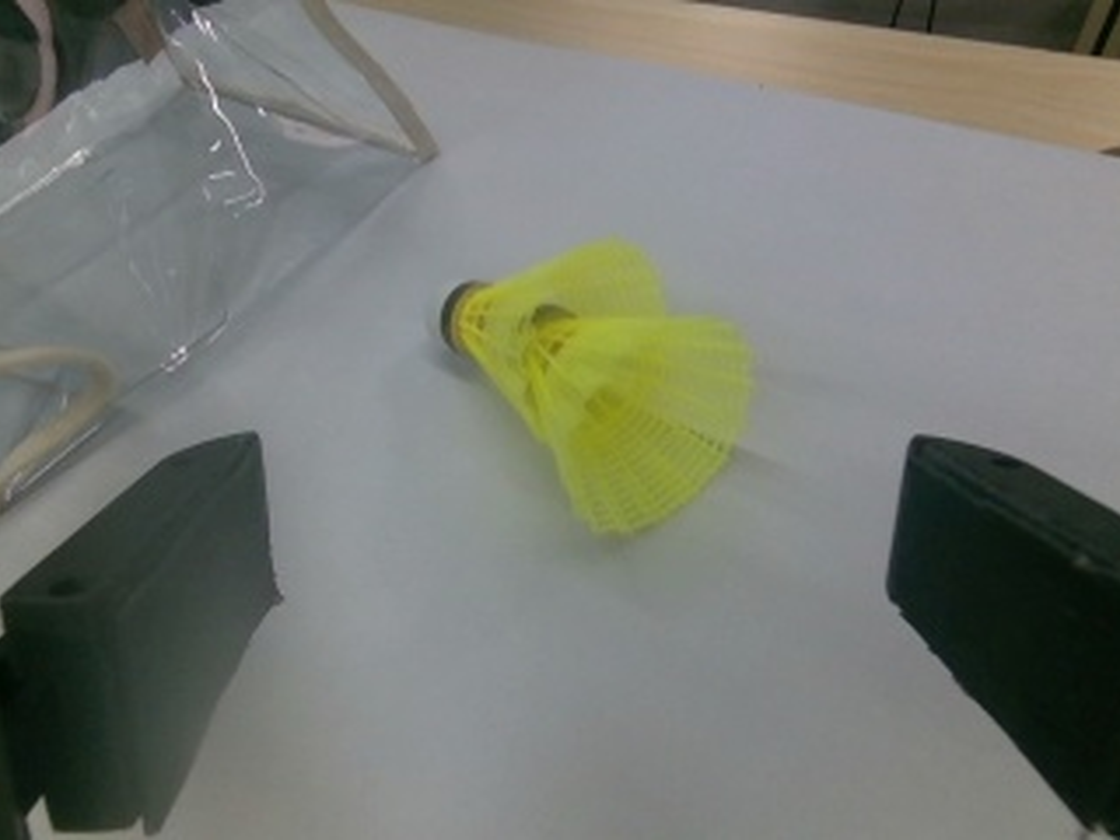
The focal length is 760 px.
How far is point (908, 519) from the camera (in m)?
0.090
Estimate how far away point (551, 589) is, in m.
0.216
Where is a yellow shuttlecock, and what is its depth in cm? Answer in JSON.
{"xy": [631, 421], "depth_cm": 23.8}
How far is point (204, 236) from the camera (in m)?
0.353
